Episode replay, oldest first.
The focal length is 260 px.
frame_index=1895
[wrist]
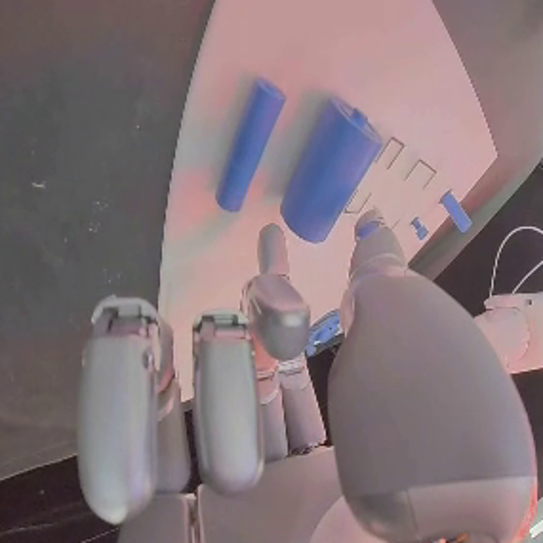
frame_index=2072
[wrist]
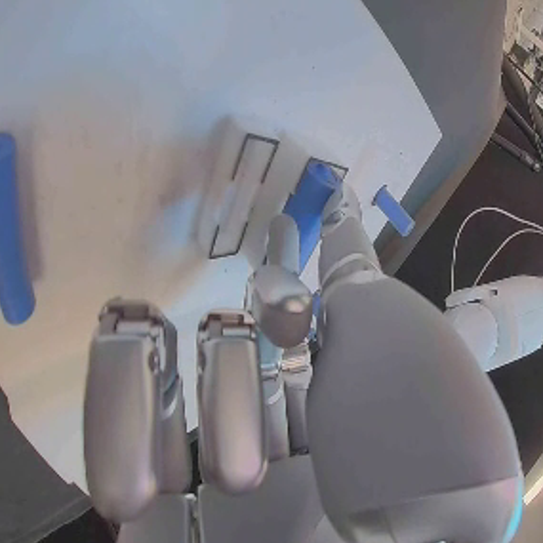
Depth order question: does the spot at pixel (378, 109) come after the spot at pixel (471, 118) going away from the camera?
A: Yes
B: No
B
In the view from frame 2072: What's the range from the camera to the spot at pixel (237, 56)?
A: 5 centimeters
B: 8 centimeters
B
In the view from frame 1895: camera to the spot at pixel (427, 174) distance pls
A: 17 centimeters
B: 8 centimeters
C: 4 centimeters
A
